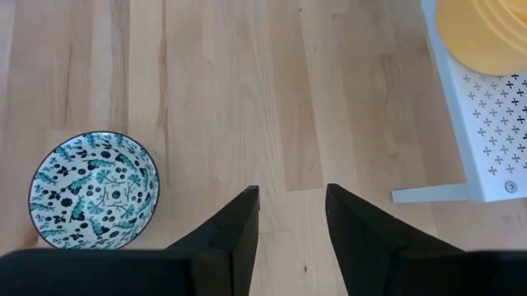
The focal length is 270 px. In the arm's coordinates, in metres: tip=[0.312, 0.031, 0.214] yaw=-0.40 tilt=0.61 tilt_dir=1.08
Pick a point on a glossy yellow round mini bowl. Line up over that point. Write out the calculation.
Glossy yellow round mini bowl: at (489, 53)
Spot straight below the gripper: (263, 210)
Gap right in the picture: about 0.156 m
Gap up in the picture: about 0.107 m
Picture right, in the arm's axes = (cos(yaw), sin(yaw)) = (cos(-0.40), sin(-0.40)) = (0.921, -0.389)
Picture up, in the arm's axes = (-sin(yaw), cos(yaw)) = (0.389, 0.921)
Move = gap right * picture right + gap up * picture up = 0.156 * (0.921, -0.389) + 0.107 * (0.389, 0.921) = (0.185, 0.038) m
Target = tip + move = (0.312, 0.031) + (0.185, 0.038) = (0.497, 0.069) m
Length of the move = sqrt(0.185^2 + 0.038^2) = 0.189 m
Lined up to begin with (within 0.02 m)? 0.189 >= 0.02, so no
